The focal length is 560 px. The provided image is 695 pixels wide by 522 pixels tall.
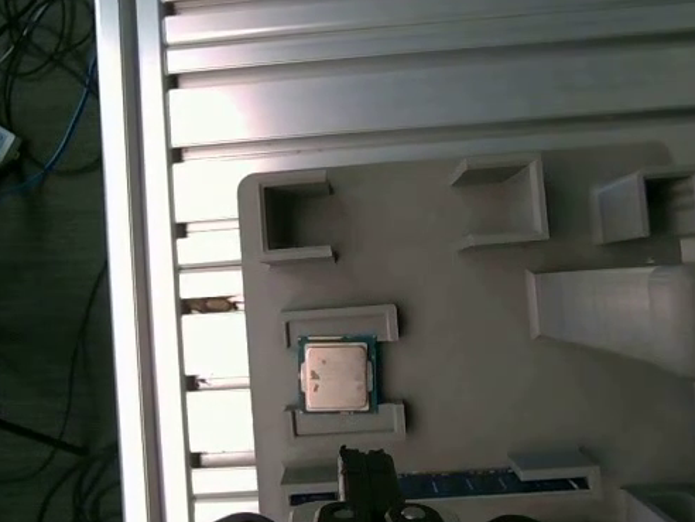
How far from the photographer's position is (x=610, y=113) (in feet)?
0.952

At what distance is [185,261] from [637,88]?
250mm

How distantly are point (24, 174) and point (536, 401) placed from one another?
119.1cm

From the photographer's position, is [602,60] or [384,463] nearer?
[384,463]

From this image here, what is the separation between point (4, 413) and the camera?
1137 millimetres

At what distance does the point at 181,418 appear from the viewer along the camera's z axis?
0.288 m

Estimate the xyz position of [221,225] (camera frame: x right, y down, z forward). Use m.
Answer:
(-0.067, -0.019, 0.292)

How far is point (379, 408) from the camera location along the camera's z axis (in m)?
0.270

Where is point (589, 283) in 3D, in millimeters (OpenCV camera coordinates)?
(90, 8, 211)

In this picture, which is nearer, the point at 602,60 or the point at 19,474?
the point at 602,60

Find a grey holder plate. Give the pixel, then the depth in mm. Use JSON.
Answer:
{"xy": [468, 381], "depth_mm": 279}

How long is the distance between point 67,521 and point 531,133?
1239mm

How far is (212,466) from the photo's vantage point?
0.947ft

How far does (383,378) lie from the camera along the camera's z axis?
280 mm

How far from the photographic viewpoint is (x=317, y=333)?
27.2 centimetres

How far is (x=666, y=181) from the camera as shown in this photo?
0.252 meters

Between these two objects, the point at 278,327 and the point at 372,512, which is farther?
the point at 278,327

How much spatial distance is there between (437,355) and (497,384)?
0.033m

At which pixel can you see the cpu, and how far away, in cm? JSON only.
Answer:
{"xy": [336, 377], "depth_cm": 26.7}
